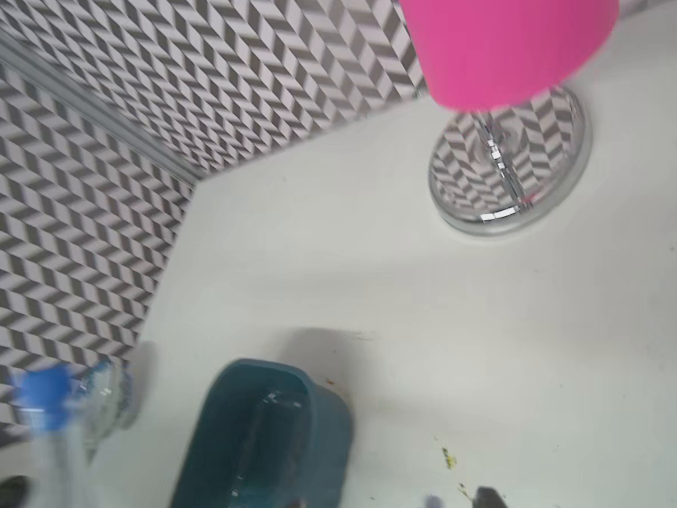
Input: Which sits closer to the camera, pixel (x=213, y=472) or pixel (x=170, y=317), in this frame? Format: JSON
Output: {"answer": "pixel (x=213, y=472)"}
Input: Which sits closer to the camera, pixel (x=484, y=96) or pixel (x=26, y=20), in this frame? Format: JSON
Output: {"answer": "pixel (x=484, y=96)"}
Input: depth from camera for pixel (x=101, y=155)
Use cm. Format: JSON
Output: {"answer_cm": 71.6}
Input: How far away from the viewer does pixel (x=44, y=236) sit? Use cm. Format: JSON
Output: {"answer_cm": 64.2}
Input: Quick check: how far is pixel (x=129, y=121) from pixel (x=213, y=472)? Use cm. Format: JSON
Output: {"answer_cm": 60.2}
Input: I'd like the distance from the camera to pixel (x=129, y=121). Use cm. Format: JSON
Output: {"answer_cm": 72.9}
Input: How far off is pixel (x=101, y=155) from pixel (x=170, y=317)? Use cm. Format: JSON
Output: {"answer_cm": 30.0}
